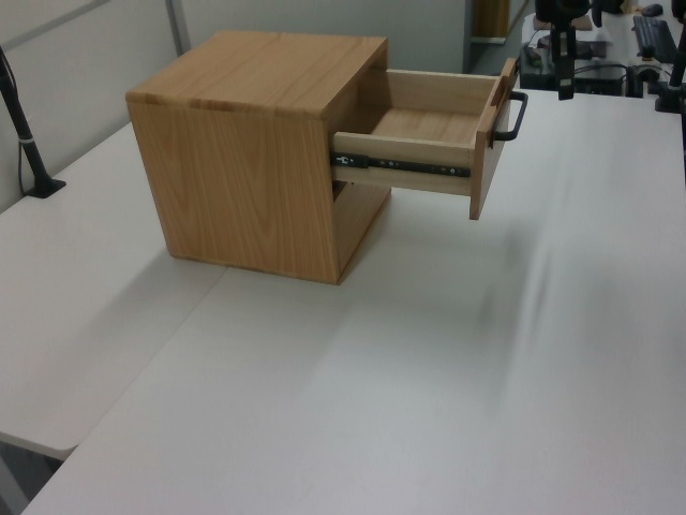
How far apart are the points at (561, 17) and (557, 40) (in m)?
0.031
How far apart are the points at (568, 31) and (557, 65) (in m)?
0.049
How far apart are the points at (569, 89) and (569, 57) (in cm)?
8.2
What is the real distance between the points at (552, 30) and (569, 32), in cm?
5.4
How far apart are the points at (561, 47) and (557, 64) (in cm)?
2.5
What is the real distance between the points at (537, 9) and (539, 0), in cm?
1.5
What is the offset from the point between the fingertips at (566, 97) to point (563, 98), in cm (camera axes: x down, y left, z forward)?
0.3, 0.6, -0.4
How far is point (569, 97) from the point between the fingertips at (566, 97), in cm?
0.8
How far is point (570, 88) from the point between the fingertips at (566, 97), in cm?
1.8
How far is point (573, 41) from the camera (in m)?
0.966
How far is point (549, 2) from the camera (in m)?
0.931
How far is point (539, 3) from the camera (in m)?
0.945
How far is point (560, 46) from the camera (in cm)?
96.2
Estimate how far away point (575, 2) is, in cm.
92.3
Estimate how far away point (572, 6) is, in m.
0.926
